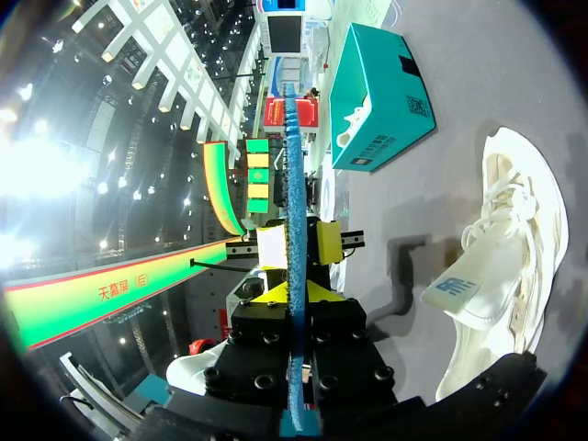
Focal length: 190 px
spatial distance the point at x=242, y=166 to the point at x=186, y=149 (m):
2.55
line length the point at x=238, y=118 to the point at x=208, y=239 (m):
5.57
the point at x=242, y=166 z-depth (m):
7.90
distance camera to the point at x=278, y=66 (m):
6.77
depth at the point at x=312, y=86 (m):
6.69
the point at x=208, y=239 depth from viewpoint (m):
7.72
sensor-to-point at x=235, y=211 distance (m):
7.93
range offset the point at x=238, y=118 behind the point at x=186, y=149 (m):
1.75
